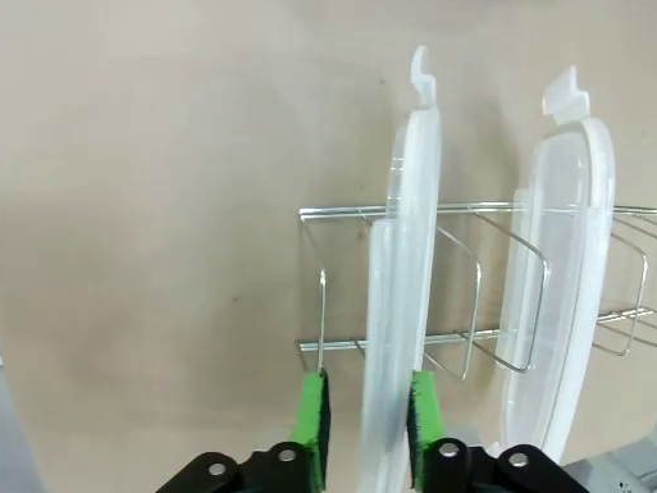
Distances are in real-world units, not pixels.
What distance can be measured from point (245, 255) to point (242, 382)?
3.42 inches

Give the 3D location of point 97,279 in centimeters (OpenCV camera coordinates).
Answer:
(-15.2, 2.1, 28.3)

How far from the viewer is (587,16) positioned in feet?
0.862

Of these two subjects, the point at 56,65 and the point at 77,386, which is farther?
the point at 77,386

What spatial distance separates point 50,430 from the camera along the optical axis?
0.303m

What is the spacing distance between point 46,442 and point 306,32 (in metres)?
0.358

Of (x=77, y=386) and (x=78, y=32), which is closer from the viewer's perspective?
(x=78, y=32)

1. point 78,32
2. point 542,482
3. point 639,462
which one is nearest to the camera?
point 542,482

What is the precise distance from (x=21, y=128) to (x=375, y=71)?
23.7 cm

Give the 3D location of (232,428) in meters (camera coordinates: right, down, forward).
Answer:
(-0.068, 0.127, 0.307)

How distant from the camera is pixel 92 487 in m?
0.313

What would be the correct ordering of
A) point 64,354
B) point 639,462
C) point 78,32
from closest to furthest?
point 78,32
point 64,354
point 639,462

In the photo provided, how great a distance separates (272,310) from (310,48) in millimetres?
164

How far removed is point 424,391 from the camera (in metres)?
0.128

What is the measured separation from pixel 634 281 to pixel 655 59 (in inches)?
6.72

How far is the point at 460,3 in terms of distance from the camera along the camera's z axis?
0.260m

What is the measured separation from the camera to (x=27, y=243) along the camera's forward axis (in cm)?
27.6

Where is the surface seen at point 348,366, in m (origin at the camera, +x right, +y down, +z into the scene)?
(0.013, 0.078, 0.296)

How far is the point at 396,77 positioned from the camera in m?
0.267

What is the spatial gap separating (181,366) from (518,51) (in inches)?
11.96

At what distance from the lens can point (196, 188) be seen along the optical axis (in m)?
0.276

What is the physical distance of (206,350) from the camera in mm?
295

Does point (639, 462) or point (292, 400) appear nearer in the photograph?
point (292, 400)
